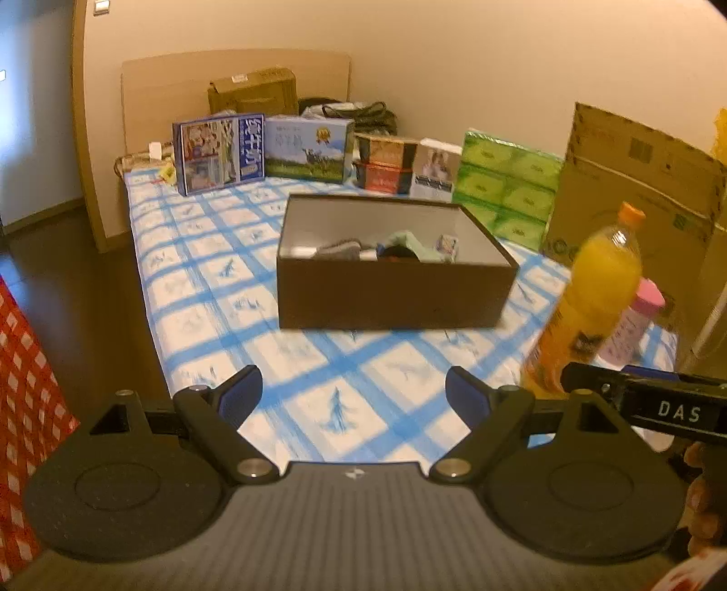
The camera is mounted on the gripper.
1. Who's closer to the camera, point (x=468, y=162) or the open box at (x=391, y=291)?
The open box at (x=391, y=291), it seems.
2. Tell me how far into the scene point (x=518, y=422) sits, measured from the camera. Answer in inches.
It's 2.9 inches away.
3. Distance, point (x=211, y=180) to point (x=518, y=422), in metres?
Around 1.030 metres.
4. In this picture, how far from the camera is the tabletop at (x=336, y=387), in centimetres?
It's roughly 39.6 centimetres from the lens.
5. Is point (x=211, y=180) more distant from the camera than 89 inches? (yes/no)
no
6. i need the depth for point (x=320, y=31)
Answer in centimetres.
The depth is 157.4 centimetres.
